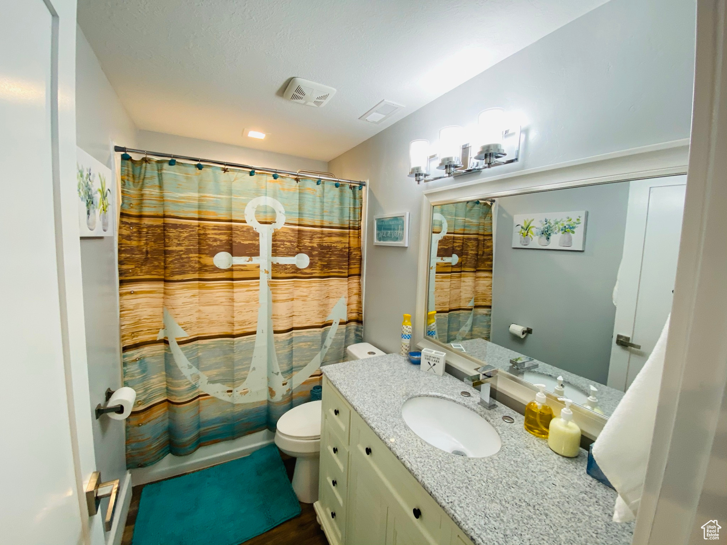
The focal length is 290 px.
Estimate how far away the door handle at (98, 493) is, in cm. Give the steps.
Endpoints: (116, 479), (105, 531)
Physical span ≈ 10.7 cm
Span in the image = sqrt((116 - 105)^2 + (531 - 479)^2) = 53 px
Depth = focal length * physical span / span in the image = 290 * 10.7 / 53 = 58.5 cm
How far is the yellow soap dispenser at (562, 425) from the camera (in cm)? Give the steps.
Endpoints: (568, 399), (562, 455)
Physical span ≈ 18.4 cm
Span in the image = sqrt((568 - 562)^2 + (455 - 399)^2) = 56 px
Depth = focal length * physical span / span in the image = 290 * 18.4 / 56 = 95.3 cm
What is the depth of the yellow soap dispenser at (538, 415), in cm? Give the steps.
Endpoints: (544, 385), (532, 434)
Physical span ≈ 18.2 cm
Span in the image = sqrt((544 - 532)^2 + (434 - 385)^2) = 50 px
Depth = focal length * physical span / span in the image = 290 * 18.2 / 50 = 105.6 cm
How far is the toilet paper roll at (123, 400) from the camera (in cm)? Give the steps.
Endpoints: (123, 386), (122, 420)
Physical span ≈ 14.1 cm
Span in the image = sqrt((123 - 122)^2 + (420 - 386)^2) = 34 px
Depth = focal length * physical span / span in the image = 290 * 14.1 / 34 = 120.3 cm
